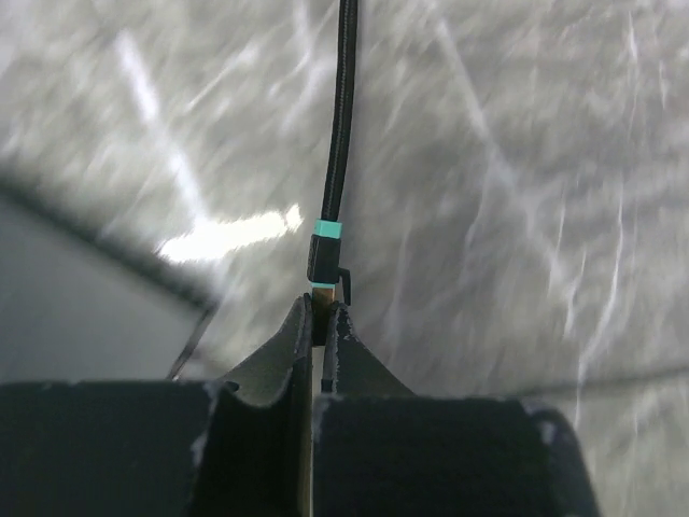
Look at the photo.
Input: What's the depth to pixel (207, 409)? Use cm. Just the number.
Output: 3.5
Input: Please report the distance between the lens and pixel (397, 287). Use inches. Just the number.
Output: 6.3
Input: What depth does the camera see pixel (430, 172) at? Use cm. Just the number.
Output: 15.7
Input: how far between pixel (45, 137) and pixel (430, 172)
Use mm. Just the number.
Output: 139
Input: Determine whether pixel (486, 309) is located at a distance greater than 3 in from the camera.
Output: Yes
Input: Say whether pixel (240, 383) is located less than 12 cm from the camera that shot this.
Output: Yes
